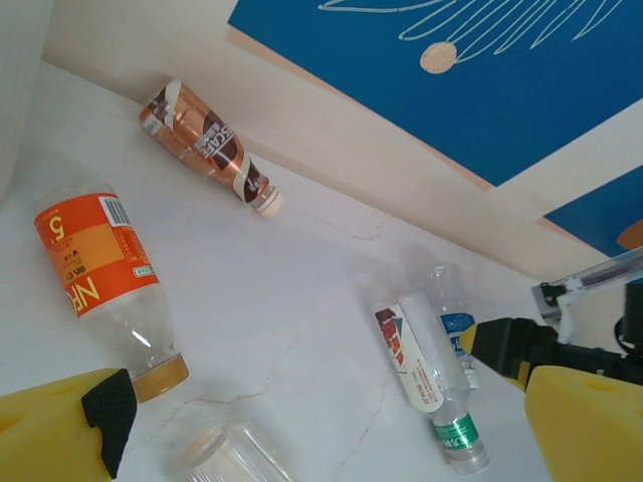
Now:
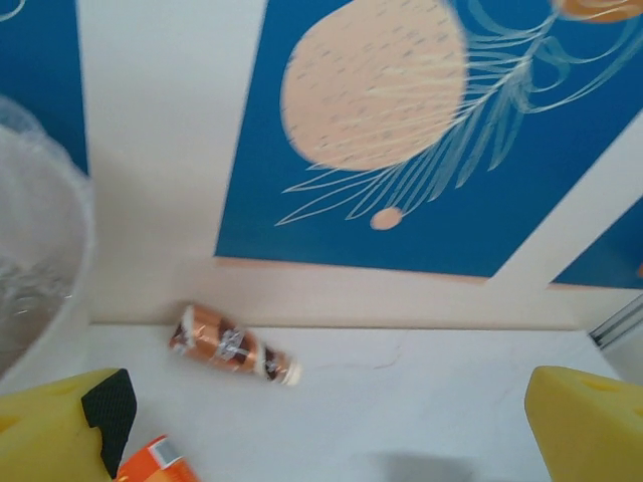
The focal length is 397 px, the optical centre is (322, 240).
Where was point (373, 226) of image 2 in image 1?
[422, 62]
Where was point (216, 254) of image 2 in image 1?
[230, 21]
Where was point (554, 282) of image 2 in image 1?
[544, 217]
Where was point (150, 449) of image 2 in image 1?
[101, 200]
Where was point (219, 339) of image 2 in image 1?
[203, 131]
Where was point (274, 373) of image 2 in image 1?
[254, 193]
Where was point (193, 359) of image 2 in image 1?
[163, 146]
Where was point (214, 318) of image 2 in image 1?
[201, 106]
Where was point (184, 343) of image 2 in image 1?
[160, 119]
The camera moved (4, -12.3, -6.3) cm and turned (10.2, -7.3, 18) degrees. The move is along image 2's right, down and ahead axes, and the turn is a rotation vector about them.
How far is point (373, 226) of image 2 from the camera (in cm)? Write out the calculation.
Match in image 1: (422, 62)
Lens distortion: small
Corrected for the turn = (422, 62) rotated by (-10.2, 7.3, -18) degrees = (420, 108)
Parallax in y = 108 - 226 = -118 px
Pixels from centre = 108 - 240 = -132 px
Depth = (focal length · move down - pixels from centre · move ahead) / parallax = (397 · (-12.3) - (-132) · (-6.3)) / (-118) = (-4883.1 - 831.6) / (-118) = -5714.7 / (-118) = 48.4 cm
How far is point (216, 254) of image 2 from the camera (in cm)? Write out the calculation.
Match in image 1: (230, 21)
Lens distortion: small
Corrected for the turn = (230, 21) rotated by (-10.2, 7.3, -18) degrees = (240, 136)
Parallax in y = 136 - 254 = -118 px
Pixels from centre = 136 - 240 = -104 px
Depth = (focal length · move down - pixels from centre · move ahead) / parallax = (397 · (-12.3) - (-104) · (-6.3)) / (-118) = (-4883.1 - 655.2) / (-118) = -5538.3 / (-118) = 46.9 cm
